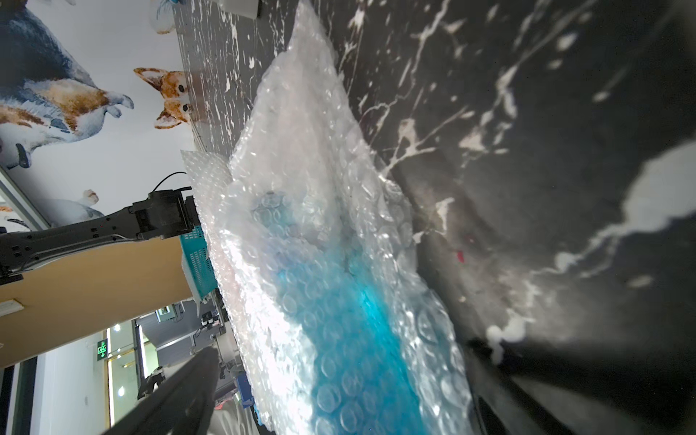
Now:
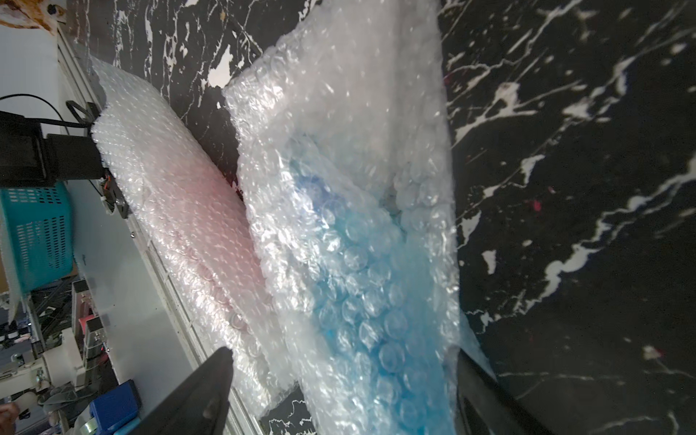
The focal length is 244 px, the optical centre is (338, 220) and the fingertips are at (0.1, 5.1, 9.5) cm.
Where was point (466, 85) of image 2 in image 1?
[376, 126]
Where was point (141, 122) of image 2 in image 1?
[207, 190]
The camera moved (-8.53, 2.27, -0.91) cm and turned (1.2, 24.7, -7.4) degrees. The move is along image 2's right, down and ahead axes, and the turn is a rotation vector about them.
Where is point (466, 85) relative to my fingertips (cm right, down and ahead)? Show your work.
Match in image 1: (376, 126)
Lens distortion: small
With the camera's turn undone = (376, 126) rotated by (-1.2, -24.7, 7.4) degrees = (281, 129)
Shift in x = 281 − 466 = -185 px
Pixels from centre = 281 − 338 = -57 px
Depth = (focal length × move right − pixels from centre × move ahead) ÷ shift = (244 × (-8.53) − (-57) × (-0.91)) ÷ (-185) = (-2081.32 − 51.87) ÷ (-185) = -2133.19 ÷ (-185) = 11.5 cm
Right of the camera ≈ 6.0 cm
Down from the camera ≈ -6.0 cm
From the fingertips = (right, down, depth) − fingertips = (6.0, -6.0, 11.5) − (0.1, 5.1, 9.5) = (5.9, -11.1, 2.0) cm
If I closed now, would that point be between the fingertips? no
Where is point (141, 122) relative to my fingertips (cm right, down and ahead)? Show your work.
Match in image 1: (207, 190)
Lens distortion: small
With the camera's turn undone = (207, 190) rotated by (-1.2, -24.7, 7.4) degrees = (25, 150)
Shift in x = 25 − 141 = -116 px
Pixels from centre = 25 − 338 = -313 px
Depth = (focal length × move right − pixels from centre × move ahead) ÷ shift = (244 × (-8.53) − (-313) × (-0.91)) ÷ (-116) = (-2081.32 − 284.83) ÷ (-116) = -2366.15 ÷ (-116) = 20.4 cm
Right of the camera ≈ -16.6 cm
Down from the camera ≈ -7.6 cm
From the fingertips = (right, down, depth) − fingertips = (-16.6, -7.6, 20.4) − (0.1, 5.1, 9.5) = (-16.7, -12.7, 10.9) cm
If I closed now, would that point be between the fingertips? no
